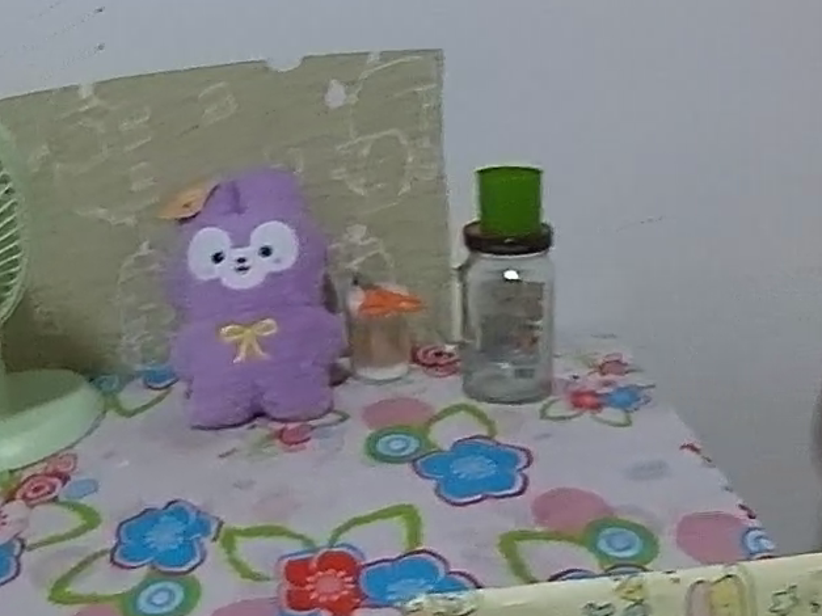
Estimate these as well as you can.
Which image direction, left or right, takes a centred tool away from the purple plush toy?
Right.
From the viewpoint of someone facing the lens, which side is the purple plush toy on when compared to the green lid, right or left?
Right.
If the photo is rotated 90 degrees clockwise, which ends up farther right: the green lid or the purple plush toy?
The green lid.
